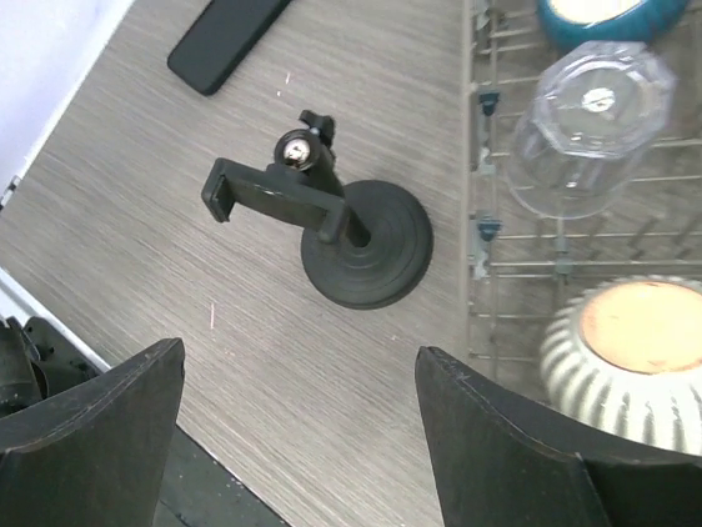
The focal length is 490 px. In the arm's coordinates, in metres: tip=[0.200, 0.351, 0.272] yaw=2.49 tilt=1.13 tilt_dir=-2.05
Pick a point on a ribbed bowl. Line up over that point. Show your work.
Ribbed bowl: pixel (630, 356)
Spot straight below the gripper: (412, 392)
Error right in the picture: about 0.119 m
Error up in the picture: about 0.010 m
Picture right, in the arm's axes = (cos(yaw), sin(yaw)) = (cos(2.49), sin(2.49)) = (-0.795, 0.606)
Picture up, in the arm's axes = (-sin(yaw), cos(yaw)) = (-0.606, -0.795)
Move = error right * picture right + error up * picture up = 0.119 * (-0.795, 0.606) + 0.010 * (-0.606, -0.795) = (-0.101, 0.064) m
Goal = tip + move = (0.200, 0.351) + (-0.101, 0.064) = (0.099, 0.415) m
Distance to move = sqrt((-0.101)^2 + 0.064^2) = 0.120 m
Lined up to begin with (within 0.02 m)? 0.120 >= 0.02, so no
